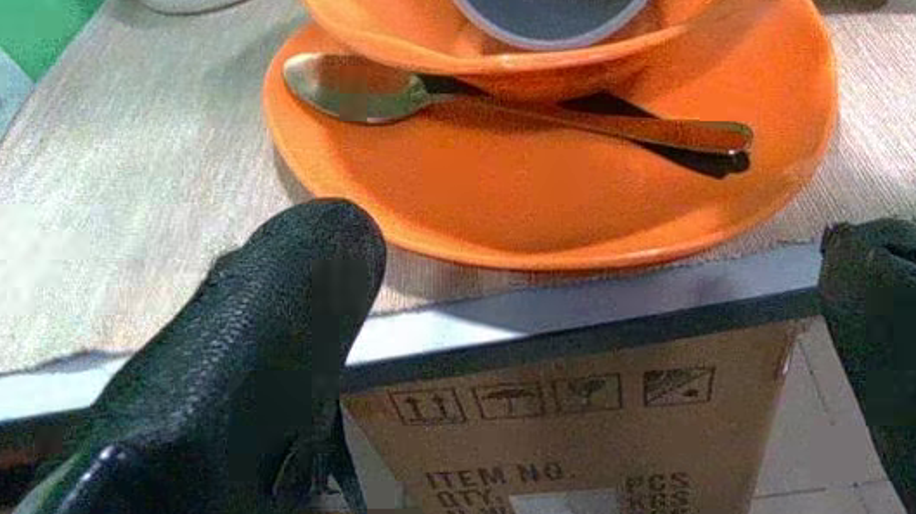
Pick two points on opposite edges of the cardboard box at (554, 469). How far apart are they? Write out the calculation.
Actual size ~ 32.4 cm
Edges: (405, 493), (768, 436)
Size in the image = sqrt((768 - 405)**2 + (493 - 436)**2) = 367 px
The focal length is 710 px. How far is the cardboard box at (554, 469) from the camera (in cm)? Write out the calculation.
Depth = focal length * actual size / size in the image = 710 * 32.4 / 367 = 62.7 cm
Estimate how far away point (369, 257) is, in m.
0.097
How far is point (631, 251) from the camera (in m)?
0.199
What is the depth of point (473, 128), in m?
0.270
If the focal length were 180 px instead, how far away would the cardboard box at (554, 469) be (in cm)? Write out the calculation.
Depth = focal length * actual size / size in the image = 180 * 32.4 / 367 = 15.9 cm
